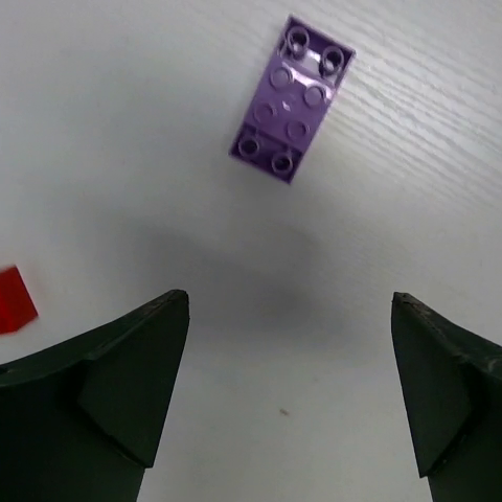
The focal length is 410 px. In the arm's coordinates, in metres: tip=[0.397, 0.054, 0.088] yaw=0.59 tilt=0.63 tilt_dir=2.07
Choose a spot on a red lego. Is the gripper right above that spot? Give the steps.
Red lego: pixel (4, 307)
Where the gripper would land: (285, 251)
Offset right in the picture ≈ -0.146 m
Offset up in the picture ≈ -0.025 m
Picture right, in the arm's axes = (cos(yaw), sin(yaw)) = (cos(0.59), sin(0.59)) = (0.831, 0.556)
Picture up, in the arm's axes = (-sin(yaw), cos(yaw)) = (-0.556, 0.831)
Move = offset right × picture right + offset up × picture up = -0.146 × (0.831, 0.556) + (-0.025) × (-0.556, 0.831) = (-0.107, -0.102) m
New position = tip + move = (0.397, 0.054) + (-0.107, -0.102) = (0.290, -0.048) m
Distance to move = √((-0.107)² + (-0.102)²) = 0.148 m
Lined up (within 0.02 m)? 0.148 ≥ 0.02, so no
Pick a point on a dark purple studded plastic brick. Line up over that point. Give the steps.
Dark purple studded plastic brick: pixel (306, 67)
Where the gripper would land: (285, 251)
Offset right in the picture ≈ 0.010 m
Offset up in the picture ≈ 0.087 m
Picture right, in the arm's axes = (cos(yaw), sin(yaw)) = (cos(0.59), sin(0.59)) = (0.831, 0.556)
Picture up, in the arm's axes = (-sin(yaw), cos(yaw)) = (-0.556, 0.831)
Move = offset right × picture right + offset up × picture up = 0.010 × (0.831, 0.556) + 0.087 × (-0.556, 0.831) = (-0.040, 0.078) m
New position = tip + move = (0.397, 0.054) + (-0.040, 0.078) = (0.357, 0.132) m
Distance to move = √((-0.040)² + 0.078²) = 0.088 m
Lined up already (within 0.02 m)? 0.088 ≥ 0.02, so no
